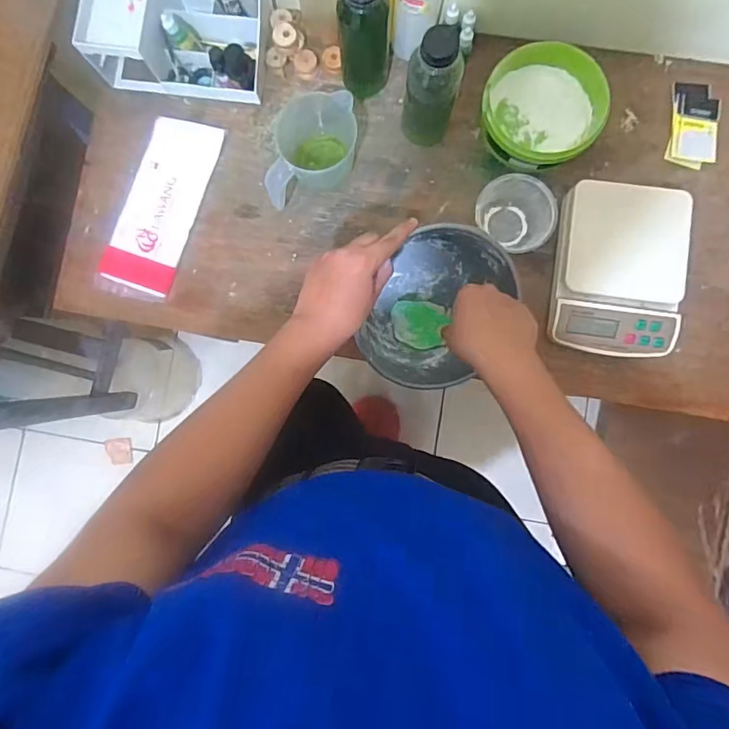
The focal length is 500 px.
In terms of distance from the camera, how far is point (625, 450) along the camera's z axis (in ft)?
3.62

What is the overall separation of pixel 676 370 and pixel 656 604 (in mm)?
413

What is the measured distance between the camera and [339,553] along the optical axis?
336mm

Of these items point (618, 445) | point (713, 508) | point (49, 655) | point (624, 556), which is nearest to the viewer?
point (49, 655)

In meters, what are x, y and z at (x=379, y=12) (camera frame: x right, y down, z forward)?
(0.017, -0.417, 0.564)

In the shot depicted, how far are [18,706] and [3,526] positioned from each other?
1577 millimetres

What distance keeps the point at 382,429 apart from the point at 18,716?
1.12 m

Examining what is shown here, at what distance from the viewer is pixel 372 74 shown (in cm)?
66.3

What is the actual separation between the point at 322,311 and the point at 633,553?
330 mm

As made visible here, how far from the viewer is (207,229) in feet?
2.31

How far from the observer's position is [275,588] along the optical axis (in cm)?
27.5

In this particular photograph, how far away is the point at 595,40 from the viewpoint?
0.68m

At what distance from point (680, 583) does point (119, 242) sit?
2.396 feet

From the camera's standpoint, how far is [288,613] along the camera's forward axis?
0.835ft

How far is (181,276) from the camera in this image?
2.286 ft

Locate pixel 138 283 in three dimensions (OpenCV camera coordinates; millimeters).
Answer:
(-323, -116, 691)

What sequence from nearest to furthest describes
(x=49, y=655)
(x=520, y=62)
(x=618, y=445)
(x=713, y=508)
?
(x=49, y=655)
(x=520, y=62)
(x=713, y=508)
(x=618, y=445)

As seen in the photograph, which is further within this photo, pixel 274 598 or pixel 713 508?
pixel 713 508

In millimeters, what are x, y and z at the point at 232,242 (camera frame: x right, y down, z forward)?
(-191, -177, 703)

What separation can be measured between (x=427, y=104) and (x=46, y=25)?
53.3cm

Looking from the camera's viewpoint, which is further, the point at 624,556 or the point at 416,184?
the point at 416,184

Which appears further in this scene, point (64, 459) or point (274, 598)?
point (64, 459)

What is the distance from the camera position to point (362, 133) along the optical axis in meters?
0.70
